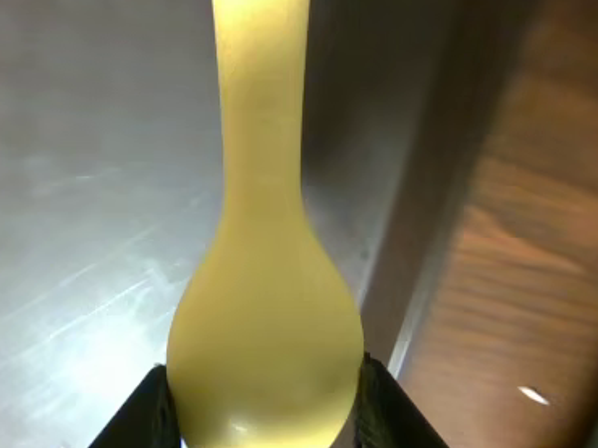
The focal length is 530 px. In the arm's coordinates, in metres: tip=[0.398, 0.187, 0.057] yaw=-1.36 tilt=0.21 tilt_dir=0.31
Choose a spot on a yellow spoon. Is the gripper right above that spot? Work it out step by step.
Yellow spoon: pixel (265, 345)
Where the gripper would land: (250, 408)
Gap right in the image ≈ 0.002 m
Gap up in the image ≈ 0.016 m
Image right, in the arm's axes = (cos(yaw), sin(yaw)) = (cos(-1.36), sin(-1.36)) = (0.209, -0.978)
Image up, in the arm's axes = (-sin(yaw), cos(yaw)) = (0.978, 0.209)
Move = gap right × image right + gap up × image up = 0.002 × (0.209, -0.978) + 0.016 × (0.978, 0.209) = (0.016, 0.001) m
New position = tip + move = (0.398, 0.187) + (0.016, 0.001) = (0.414, 0.188) m
Distance to move = √(0.016² + 0.001²) = 0.016 m
Lined up (within 0.02 m)? 0.016 < 0.02, so yes
